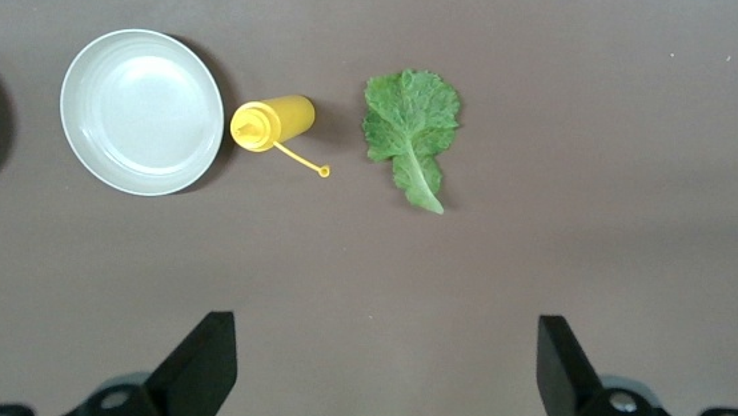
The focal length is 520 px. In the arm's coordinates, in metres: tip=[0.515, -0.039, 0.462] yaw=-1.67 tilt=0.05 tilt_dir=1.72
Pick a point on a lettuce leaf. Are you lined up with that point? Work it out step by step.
Lettuce leaf: at (412, 130)
Spot straight below the gripper: (432, 140)
Offset right in the picture ≈ -0.022 m
Offset up in the picture ≈ 0.014 m
Picture right, in the arm's axes = (cos(yaw), sin(yaw)) = (cos(-1.67), sin(-1.67)) = (-0.099, -0.995)
Picture up, in the arm's axes = (-sin(yaw), cos(yaw)) = (0.995, -0.099)
Move = offset right × picture right + offset up × picture up = -0.022 × (-0.099, -0.995) + 0.014 × (0.995, -0.099) = (0.016, 0.021) m
Goal = tip + move = (0.515, -0.039) + (0.016, 0.021) = (0.531, -0.018) m
Distance to move = √(0.016² + 0.021²) = 0.026 m
Lined up (within 0.02 m)? 0.026 ≥ 0.02, so no
